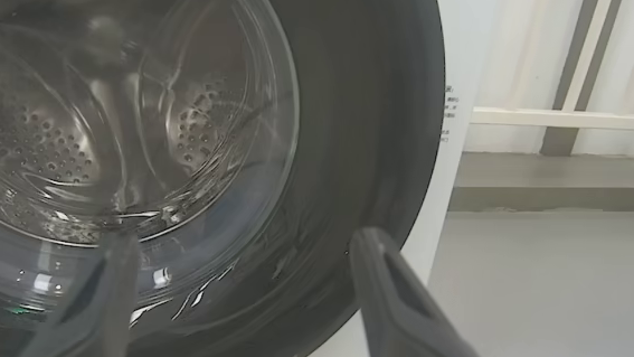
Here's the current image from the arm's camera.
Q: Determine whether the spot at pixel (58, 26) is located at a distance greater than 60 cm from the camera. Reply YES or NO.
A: NO
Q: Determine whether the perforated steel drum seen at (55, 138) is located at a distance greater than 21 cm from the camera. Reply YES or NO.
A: YES
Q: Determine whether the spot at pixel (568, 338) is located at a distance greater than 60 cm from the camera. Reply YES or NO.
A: YES
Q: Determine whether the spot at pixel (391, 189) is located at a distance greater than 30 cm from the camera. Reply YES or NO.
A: YES
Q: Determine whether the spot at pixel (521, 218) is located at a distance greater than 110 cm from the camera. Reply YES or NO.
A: YES
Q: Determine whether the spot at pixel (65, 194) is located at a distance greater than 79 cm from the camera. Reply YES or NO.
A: NO
